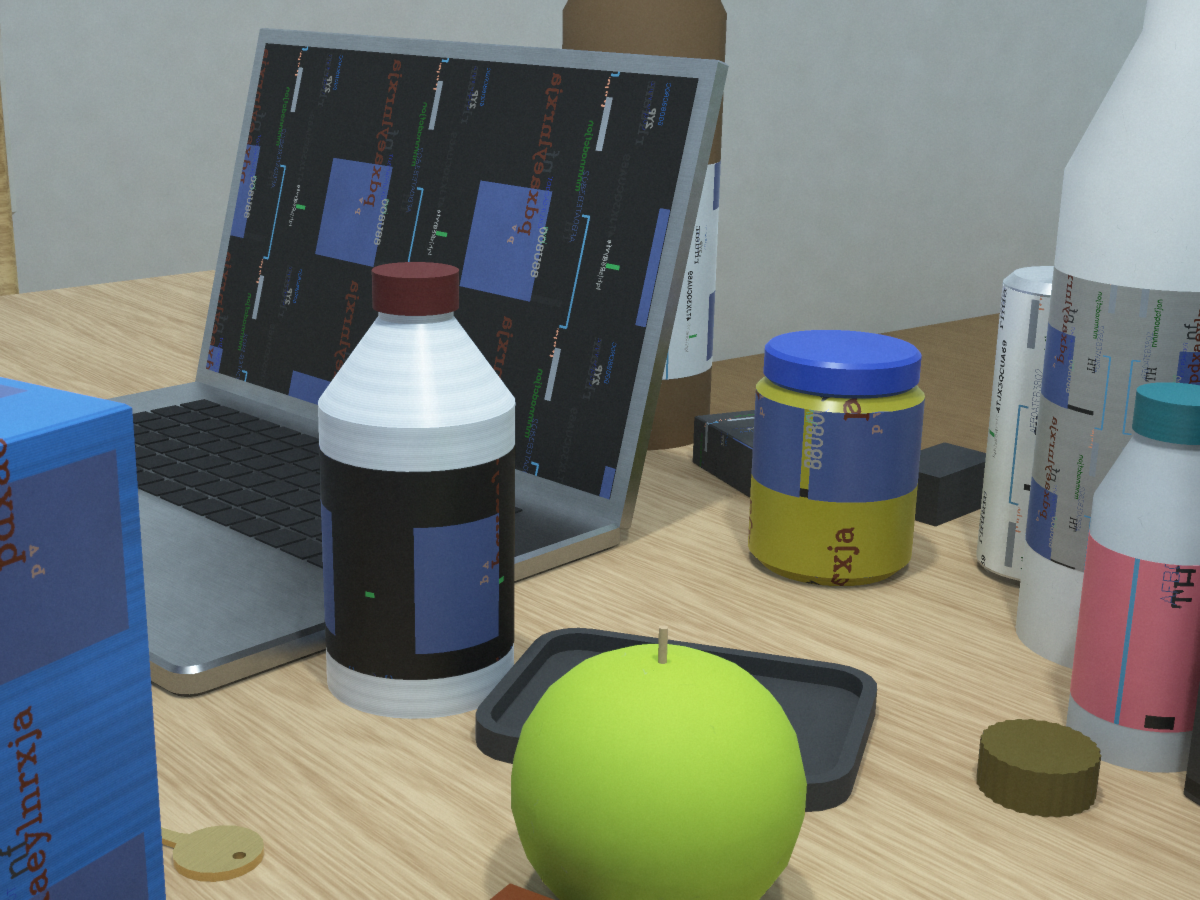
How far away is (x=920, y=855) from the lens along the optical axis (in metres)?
0.477

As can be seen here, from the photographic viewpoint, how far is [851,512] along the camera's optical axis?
2.191 feet

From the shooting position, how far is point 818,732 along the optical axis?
1.790ft

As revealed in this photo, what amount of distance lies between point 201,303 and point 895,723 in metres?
0.803

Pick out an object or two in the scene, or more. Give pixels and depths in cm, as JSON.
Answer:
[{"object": "laptop", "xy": [543, 298], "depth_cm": 76.0}, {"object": "jar", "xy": [836, 456], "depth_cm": 66.1}]

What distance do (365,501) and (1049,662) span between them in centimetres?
27.4

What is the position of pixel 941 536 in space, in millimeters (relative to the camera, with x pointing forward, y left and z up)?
(747, -162, -41)

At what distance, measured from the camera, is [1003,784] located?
0.504m

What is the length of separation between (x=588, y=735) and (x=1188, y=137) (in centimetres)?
30.9

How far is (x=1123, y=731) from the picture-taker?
52.9cm

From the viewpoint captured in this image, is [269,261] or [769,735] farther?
[269,261]

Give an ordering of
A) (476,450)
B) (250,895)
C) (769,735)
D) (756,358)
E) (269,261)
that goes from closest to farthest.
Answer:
(769,735), (250,895), (476,450), (269,261), (756,358)

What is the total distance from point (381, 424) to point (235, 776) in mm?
125

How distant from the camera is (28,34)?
263.4 centimetres

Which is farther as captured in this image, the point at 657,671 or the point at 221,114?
the point at 221,114

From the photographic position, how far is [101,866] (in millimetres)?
305

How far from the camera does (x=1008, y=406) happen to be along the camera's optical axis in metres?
0.671

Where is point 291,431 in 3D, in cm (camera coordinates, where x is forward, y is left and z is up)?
(84.6, 16.6, 1.0)
